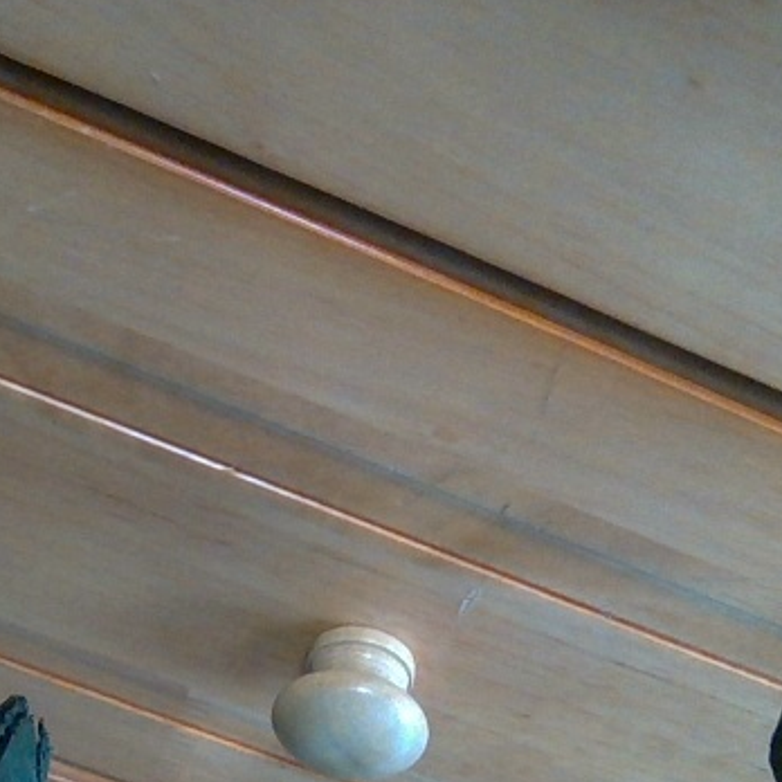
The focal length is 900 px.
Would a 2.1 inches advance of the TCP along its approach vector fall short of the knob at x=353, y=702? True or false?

false

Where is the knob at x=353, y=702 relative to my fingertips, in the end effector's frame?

left by 0.1 inches, down by 1.0 inches, forward by 1.2 inches

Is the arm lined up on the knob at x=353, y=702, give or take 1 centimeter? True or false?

false

